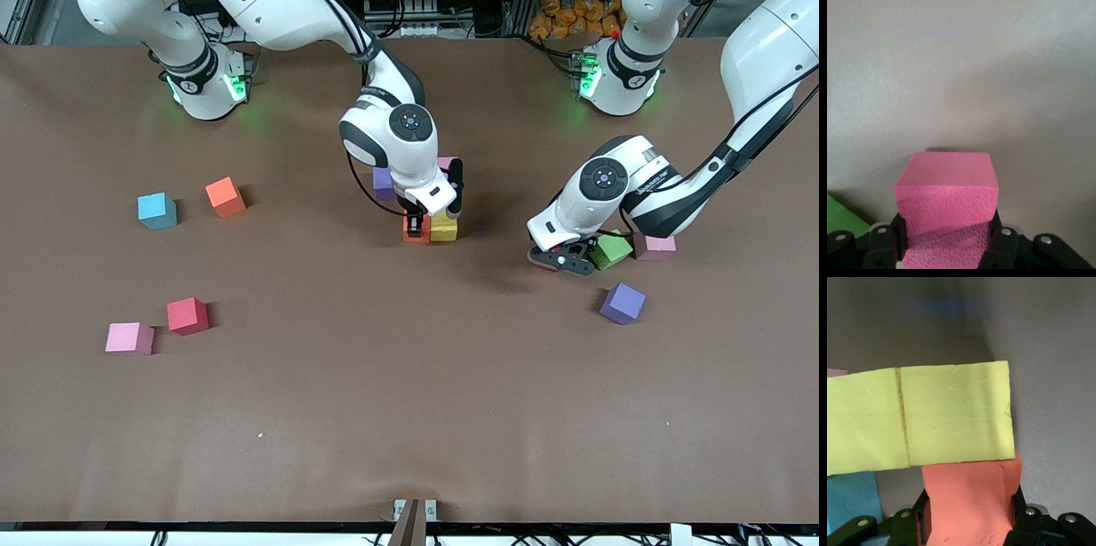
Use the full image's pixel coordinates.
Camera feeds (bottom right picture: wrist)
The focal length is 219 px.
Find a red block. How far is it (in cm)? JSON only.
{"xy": [971, 501], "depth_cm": 13.3}
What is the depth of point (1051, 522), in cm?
11.3
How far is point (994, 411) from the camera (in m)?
0.128
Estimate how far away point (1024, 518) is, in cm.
10.8
